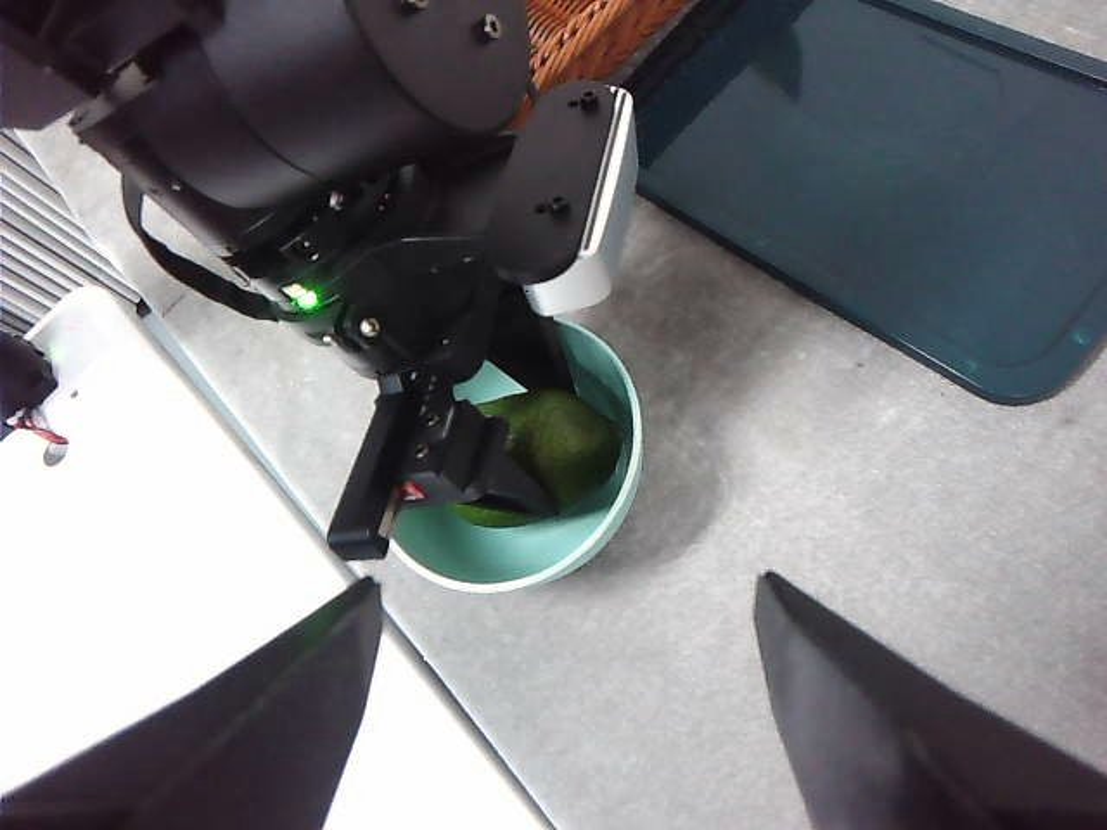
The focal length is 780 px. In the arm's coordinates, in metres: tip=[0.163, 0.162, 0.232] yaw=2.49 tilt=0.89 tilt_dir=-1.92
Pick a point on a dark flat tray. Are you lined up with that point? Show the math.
Dark flat tray: pixel (884, 173)
Where the gripper would land if lowered straight down: (748, 720)
Gap right in the image ~ 0.087 m
Gap up in the image ~ 0.236 m
Image right, in the arm's axes = (cos(yaw), sin(yaw)) = (cos(2.49), sin(2.49)) = (-0.795, 0.606)
Image up, in the arm's axes = (-sin(yaw), cos(yaw)) = (-0.606, -0.795)
Move = gap right * image right + gap up * image up = 0.087 * (-0.795, 0.606) + 0.236 * (-0.606, -0.795) = (-0.212, -0.135) m
Goal = tip + move = (0.163, 0.162) + (-0.212, -0.135) = (-0.049, 0.027) m
Length of the move = sqrt((-0.212)**2 + (-0.135)**2) = 0.251 m
Lined up (within 0.02 m)? 0.251 >= 0.02, so no
